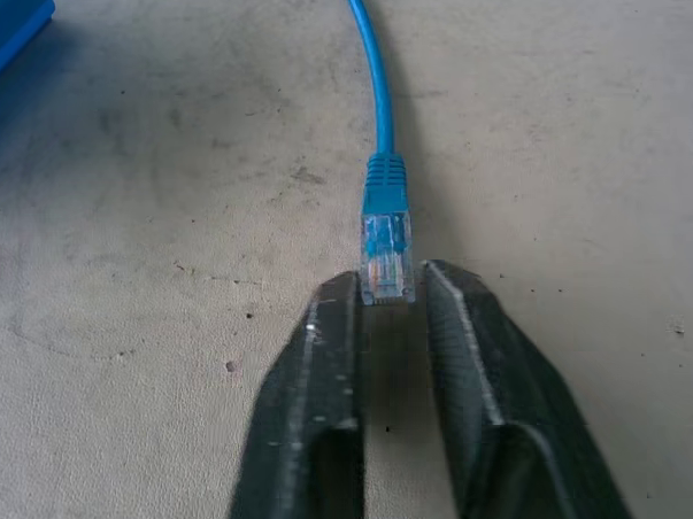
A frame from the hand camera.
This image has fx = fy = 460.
| pixel x=159, y=209 camera range | 0.12 m. |
| pixel x=355, y=173 camera depth | 0.12 m. |
| nearer to lens (pixel x=213, y=175 / pixel x=100, y=302) | Pixel x=100, y=302. |
| depth at pixel x=24, y=121 | 0.13 m. |
| pixel x=224, y=191 depth from viewpoint | 0.12 m. |
